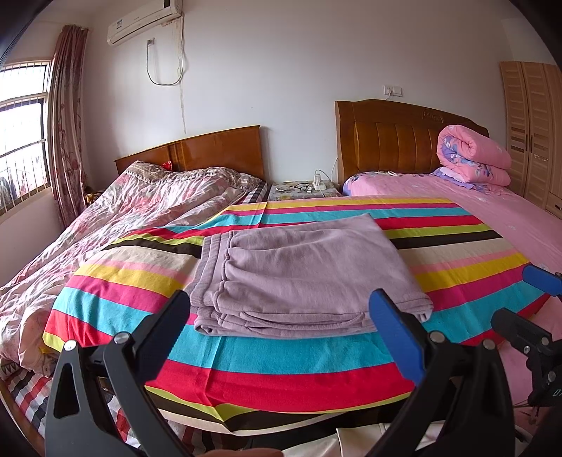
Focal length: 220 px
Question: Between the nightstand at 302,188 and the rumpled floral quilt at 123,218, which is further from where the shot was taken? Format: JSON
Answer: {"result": "nightstand"}

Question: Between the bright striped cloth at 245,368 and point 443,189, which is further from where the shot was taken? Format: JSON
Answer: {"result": "point 443,189"}

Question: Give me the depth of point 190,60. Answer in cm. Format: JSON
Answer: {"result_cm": 132.3}

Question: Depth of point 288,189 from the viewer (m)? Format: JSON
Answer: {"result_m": 1.585}

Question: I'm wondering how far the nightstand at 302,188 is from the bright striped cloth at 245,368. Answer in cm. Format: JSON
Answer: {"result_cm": 147.6}

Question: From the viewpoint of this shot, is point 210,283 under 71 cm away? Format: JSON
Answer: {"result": true}

